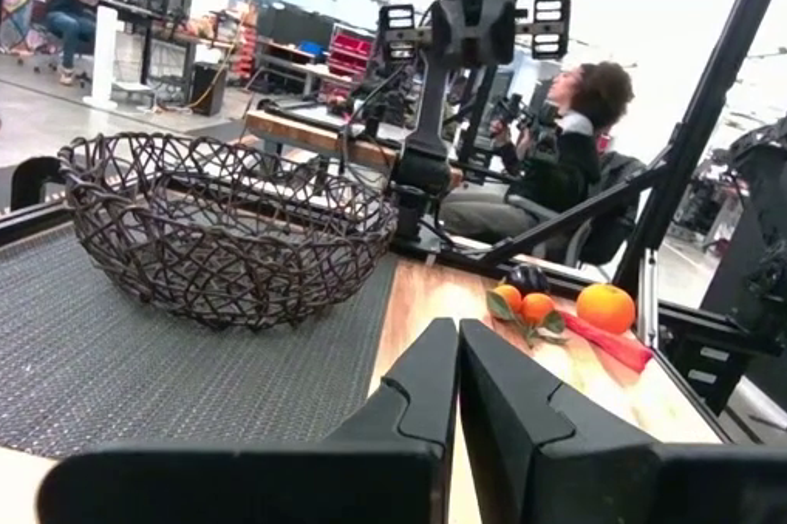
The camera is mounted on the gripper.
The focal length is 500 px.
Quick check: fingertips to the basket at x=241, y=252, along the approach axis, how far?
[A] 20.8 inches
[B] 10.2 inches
B
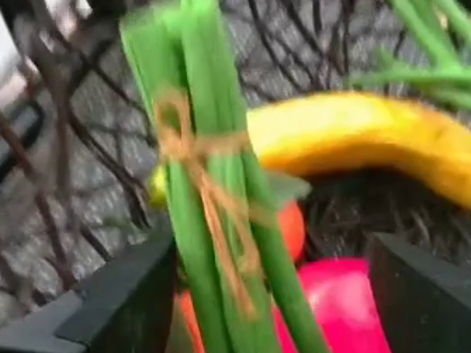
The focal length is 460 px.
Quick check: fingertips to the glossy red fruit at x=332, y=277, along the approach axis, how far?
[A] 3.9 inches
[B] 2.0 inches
B
